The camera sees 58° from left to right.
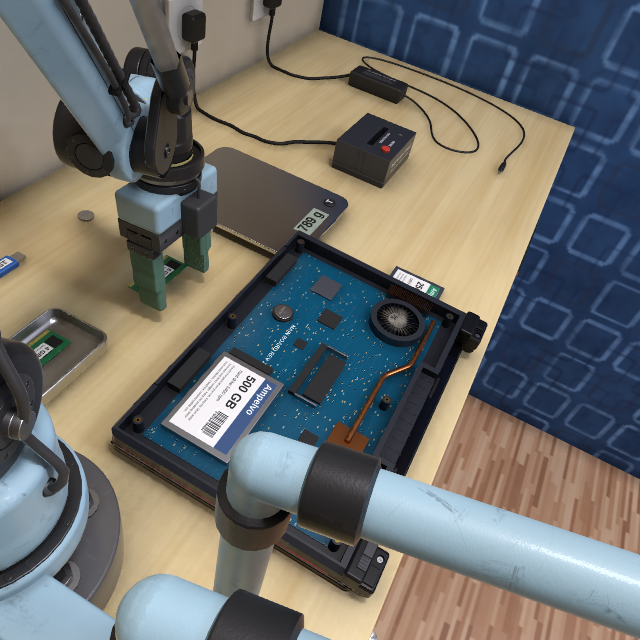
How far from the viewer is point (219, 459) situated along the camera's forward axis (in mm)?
490

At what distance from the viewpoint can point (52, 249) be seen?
0.670 m

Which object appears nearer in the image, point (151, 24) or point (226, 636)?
point (226, 636)

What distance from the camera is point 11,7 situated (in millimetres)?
248

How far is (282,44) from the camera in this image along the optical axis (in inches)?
47.02

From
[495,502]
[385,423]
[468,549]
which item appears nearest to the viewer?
[468,549]

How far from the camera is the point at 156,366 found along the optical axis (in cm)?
58.1

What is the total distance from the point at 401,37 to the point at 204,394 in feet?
3.388

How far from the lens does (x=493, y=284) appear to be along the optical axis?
77.4 centimetres

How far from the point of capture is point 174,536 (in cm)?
46.8

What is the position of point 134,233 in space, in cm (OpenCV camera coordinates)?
(-17.5, -8.2, 53.9)

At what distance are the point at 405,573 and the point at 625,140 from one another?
107.7 centimetres

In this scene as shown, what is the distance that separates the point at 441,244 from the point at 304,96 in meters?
0.443

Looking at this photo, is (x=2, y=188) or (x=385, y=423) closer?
(x=385, y=423)

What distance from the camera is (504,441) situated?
1.688 meters

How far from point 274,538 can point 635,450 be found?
1.748 m

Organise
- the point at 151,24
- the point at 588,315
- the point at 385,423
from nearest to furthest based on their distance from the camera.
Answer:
the point at 151,24 < the point at 385,423 < the point at 588,315

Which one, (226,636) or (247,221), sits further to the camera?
(247,221)

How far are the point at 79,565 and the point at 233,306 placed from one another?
0.288 m

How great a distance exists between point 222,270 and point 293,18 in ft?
2.463

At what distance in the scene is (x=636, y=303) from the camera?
1365 mm

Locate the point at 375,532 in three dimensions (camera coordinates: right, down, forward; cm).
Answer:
(1.3, 5.2, 13.9)

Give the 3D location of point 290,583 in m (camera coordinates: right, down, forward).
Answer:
(-0.024, 0.211, 0.459)
